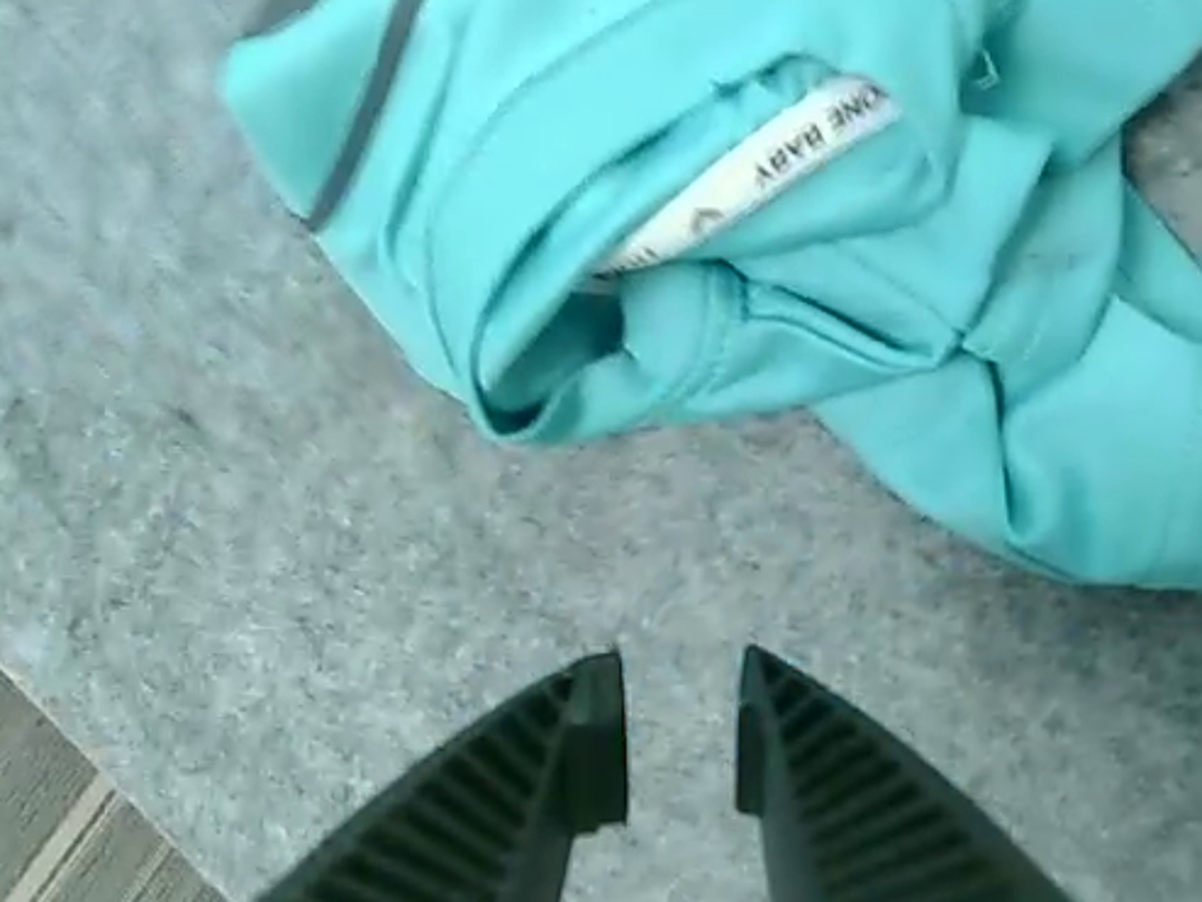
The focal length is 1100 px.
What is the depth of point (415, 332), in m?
0.21
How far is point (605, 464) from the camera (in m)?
0.23
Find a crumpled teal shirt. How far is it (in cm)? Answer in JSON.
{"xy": [837, 227], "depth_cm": 18.1}
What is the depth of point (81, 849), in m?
1.05
